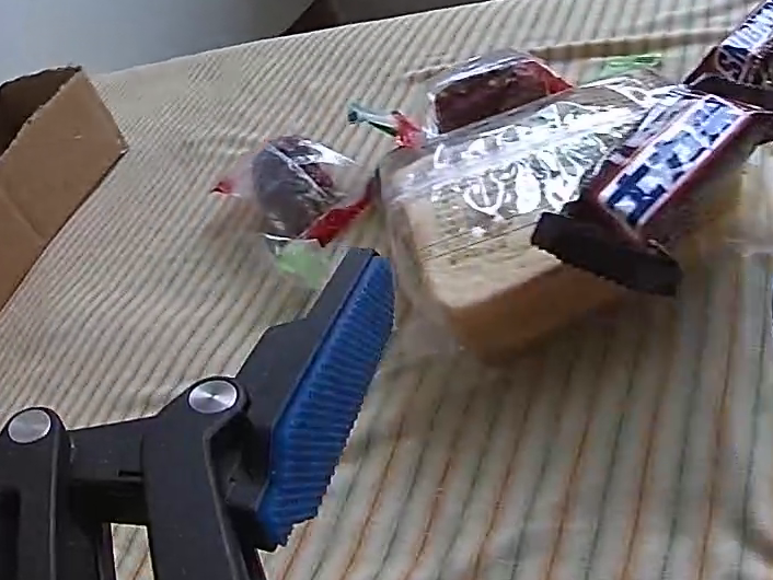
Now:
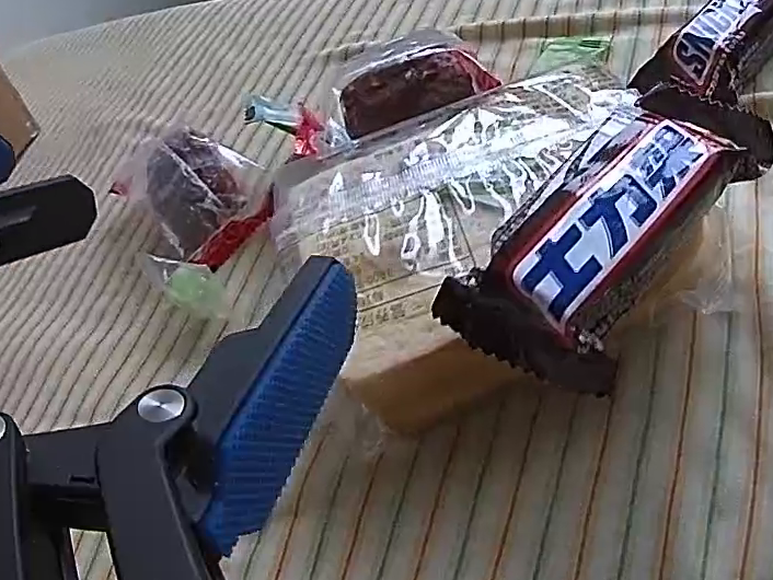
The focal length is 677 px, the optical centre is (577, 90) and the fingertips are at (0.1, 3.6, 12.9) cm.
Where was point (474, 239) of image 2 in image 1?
[558, 194]
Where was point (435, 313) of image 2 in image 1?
[533, 244]
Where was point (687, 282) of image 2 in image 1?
[731, 230]
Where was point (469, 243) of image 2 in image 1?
[552, 198]
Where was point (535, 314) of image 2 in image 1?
[616, 228]
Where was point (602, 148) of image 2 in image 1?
[660, 114]
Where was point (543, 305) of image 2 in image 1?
[622, 219]
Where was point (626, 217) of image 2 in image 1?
[683, 159]
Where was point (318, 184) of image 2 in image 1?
[422, 164]
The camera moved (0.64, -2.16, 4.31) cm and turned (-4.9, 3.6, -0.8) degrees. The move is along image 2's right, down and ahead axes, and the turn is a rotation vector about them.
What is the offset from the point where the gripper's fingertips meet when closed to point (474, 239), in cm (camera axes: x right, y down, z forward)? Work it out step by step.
In image 1: (558, 194)
Lens distortion: small
Without the rotation = (558, 194) rotated by (4.9, -3.6, 0.8) degrees = (515, 135)
Shift in y = 135 - 239 = -104 px
Pixels from centre = 135 - 90 = 45 px
Depth = (focal length × move down - pixels from centre × move ahead) / shift = (677 × (-2.16) - 45 × 4.31) / (-104) = (-1462.32 - 193.95) / (-104) = -1656.27 / (-104) = 15.9 cm
Right of the camera = (x - centre x) × depth / focal length = (474 - 577) × 15.9 / 677 = -2.4 cm
Down from the camera = (y - centre y) × depth / focal length = (239 - 90) × 15.9 / 677 = 3.5 cm
Offset = (right, down, depth) - fingertips = (-2.4, 3.5, 15.9) - (0.1, 3.6, 12.9) = (-2.5, -0.1, 3.0) cm
Would closing now pinch that exact spot? no
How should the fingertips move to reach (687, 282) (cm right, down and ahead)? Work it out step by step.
In image 1: (731, 230)
Lens distortion: small
Without the rotation = (731, 230) rotated by (4.9, -3.6, 0.8) degrees = (683, 171)
Shift in y = 171 - 282 = -111 px
Pixels from centre = 171 - 90 = 81 px
Depth = (focal length × move down - pixels from centre × move ahead) / shift = (677 × (-2.16) - 81 × 4.31) / (-111) = (-1462.32 - 349.11) / (-111) = -1811.43 / (-111) = 16.3 cm
Right of the camera ≈ 2.7 cm
Down from the camera ≈ 4.8 cm
Offset = (right, down, depth) - fingertips = (2.7, 4.8, 16.3) - (0.1, 3.6, 12.9) = (2.6, 1.2, 3.4) cm
Would closing now pinch that exact spot? no
